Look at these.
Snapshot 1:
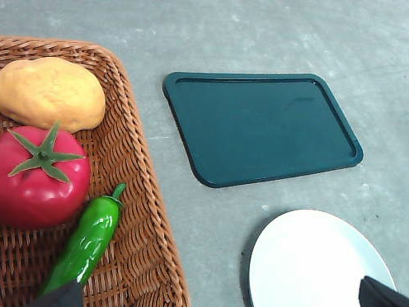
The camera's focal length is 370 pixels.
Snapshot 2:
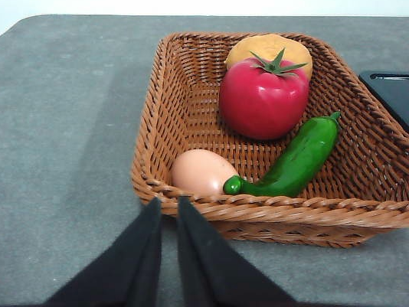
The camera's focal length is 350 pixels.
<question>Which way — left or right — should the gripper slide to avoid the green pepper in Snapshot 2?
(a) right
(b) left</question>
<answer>b</answer>
